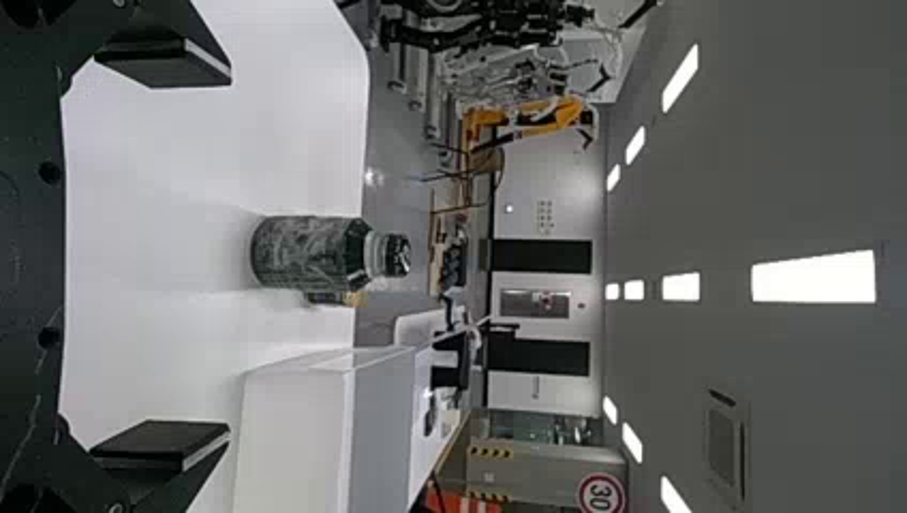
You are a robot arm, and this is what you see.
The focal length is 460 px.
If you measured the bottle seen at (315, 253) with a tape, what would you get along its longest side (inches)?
~5.3 in

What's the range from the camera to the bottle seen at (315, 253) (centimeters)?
~38.2 cm

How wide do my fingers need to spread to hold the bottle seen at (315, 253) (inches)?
~2.5 in

